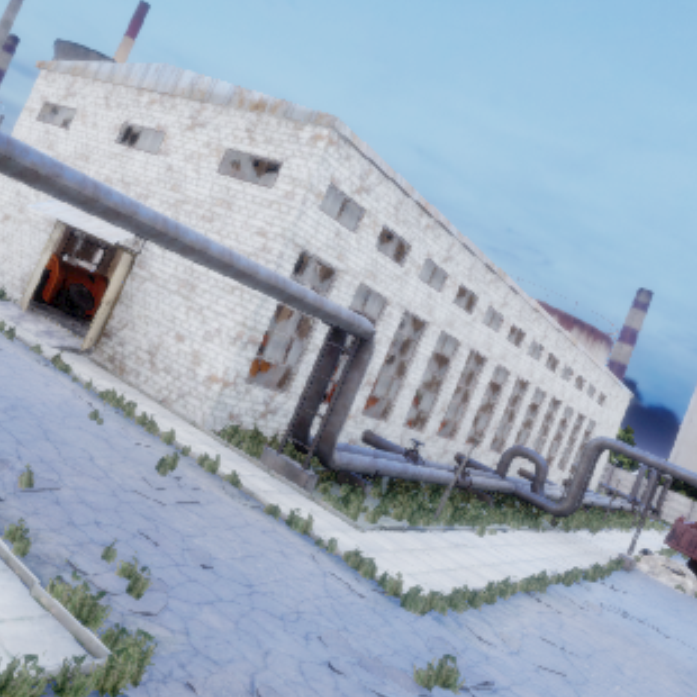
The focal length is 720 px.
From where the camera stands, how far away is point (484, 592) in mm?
19887

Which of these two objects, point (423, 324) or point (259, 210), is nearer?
point (259, 210)

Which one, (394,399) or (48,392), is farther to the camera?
(394,399)

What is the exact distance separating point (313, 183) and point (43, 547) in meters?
16.5

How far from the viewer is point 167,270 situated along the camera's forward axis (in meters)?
26.3

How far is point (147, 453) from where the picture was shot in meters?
18.0

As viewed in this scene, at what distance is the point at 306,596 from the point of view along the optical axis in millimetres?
13879

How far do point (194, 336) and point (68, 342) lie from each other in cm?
560

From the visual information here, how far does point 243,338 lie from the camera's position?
24.2 m

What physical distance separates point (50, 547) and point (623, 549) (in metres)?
40.7

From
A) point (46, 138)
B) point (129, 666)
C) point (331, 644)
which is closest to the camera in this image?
point (129, 666)

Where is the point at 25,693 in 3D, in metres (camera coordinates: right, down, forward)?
(-3.18, 3.30, 7.20)

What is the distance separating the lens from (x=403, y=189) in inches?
1134

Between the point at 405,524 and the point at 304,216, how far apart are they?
10.4m

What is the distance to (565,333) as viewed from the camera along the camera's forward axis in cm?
5302

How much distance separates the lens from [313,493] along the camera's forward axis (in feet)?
73.3

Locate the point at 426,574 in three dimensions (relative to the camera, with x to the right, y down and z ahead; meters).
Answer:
(1.76, 5.45, 19.40)

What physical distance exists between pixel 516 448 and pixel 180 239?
3014 centimetres

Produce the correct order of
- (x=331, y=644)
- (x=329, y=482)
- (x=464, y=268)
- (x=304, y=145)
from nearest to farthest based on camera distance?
(x=331, y=644)
(x=329, y=482)
(x=304, y=145)
(x=464, y=268)

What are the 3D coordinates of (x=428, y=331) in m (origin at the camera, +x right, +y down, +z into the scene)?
(3.62, -1.05, 35.62)

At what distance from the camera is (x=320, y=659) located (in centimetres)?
1164

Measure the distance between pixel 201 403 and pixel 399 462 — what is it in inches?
343

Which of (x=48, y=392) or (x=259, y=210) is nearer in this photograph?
(x=48, y=392)
